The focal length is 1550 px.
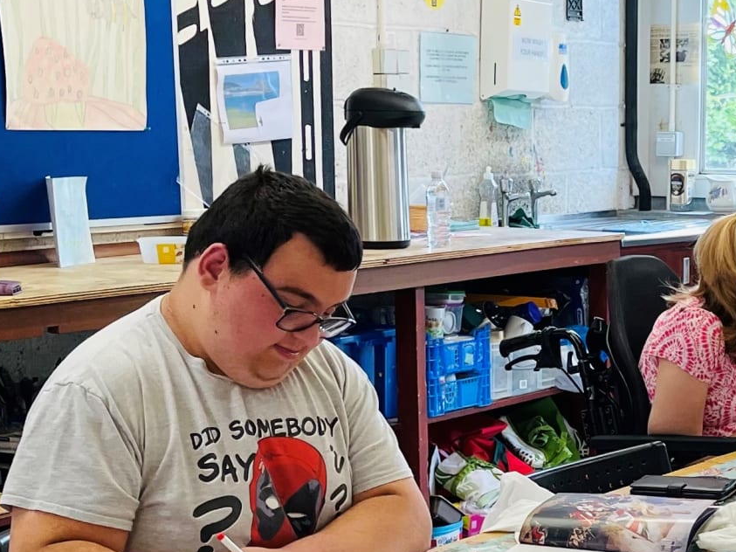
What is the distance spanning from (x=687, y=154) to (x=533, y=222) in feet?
3.29

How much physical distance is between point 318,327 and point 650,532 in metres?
0.49

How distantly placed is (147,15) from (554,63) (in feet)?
5.55

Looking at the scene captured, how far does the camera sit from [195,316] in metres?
2.01

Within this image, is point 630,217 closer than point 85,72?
No

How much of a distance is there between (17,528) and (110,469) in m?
0.12

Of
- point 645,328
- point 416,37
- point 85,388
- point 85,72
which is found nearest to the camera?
point 85,388

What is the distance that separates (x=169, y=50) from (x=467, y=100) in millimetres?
1207

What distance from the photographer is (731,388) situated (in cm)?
289

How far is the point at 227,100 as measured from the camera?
4287 millimetres

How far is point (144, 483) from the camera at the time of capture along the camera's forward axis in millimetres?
1966

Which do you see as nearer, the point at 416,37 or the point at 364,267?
the point at 364,267

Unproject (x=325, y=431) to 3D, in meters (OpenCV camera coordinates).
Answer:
(-0.05, 0.21, 2.12)

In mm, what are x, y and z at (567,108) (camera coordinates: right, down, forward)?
(705, -591, 5438)

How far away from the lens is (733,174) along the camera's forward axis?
5663mm

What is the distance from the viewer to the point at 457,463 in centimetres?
445

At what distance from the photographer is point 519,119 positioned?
5.16 metres

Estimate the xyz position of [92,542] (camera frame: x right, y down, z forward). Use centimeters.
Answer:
(-32, 31, 189)

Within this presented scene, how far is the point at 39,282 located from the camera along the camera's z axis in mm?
3365

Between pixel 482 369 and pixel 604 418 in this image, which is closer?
pixel 604 418

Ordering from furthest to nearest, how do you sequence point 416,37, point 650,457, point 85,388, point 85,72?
point 416,37 > point 85,72 > point 650,457 > point 85,388

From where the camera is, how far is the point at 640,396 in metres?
3.18

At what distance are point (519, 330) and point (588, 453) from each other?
29.8 inches
